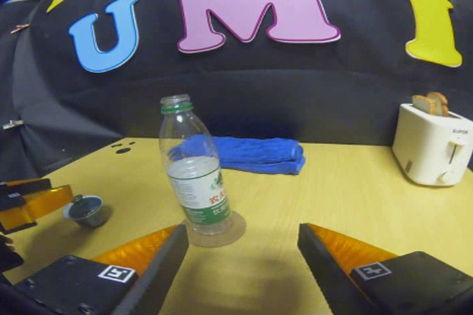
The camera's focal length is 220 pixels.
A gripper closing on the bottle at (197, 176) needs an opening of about 6 cm.
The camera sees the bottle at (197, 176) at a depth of 25 cm.
